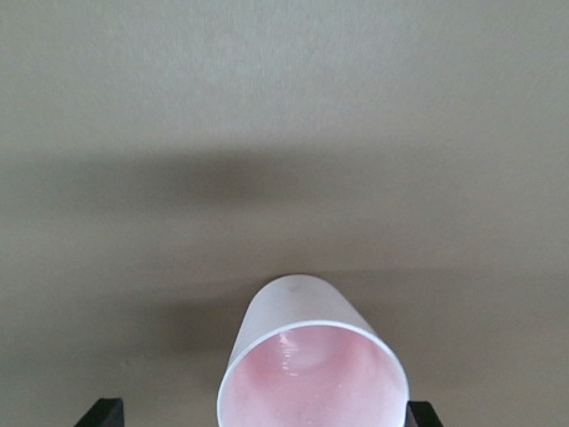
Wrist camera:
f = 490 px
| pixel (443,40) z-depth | 9.4 inches |
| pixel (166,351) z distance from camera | 10.3 inches |
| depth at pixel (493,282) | 10.5 inches |
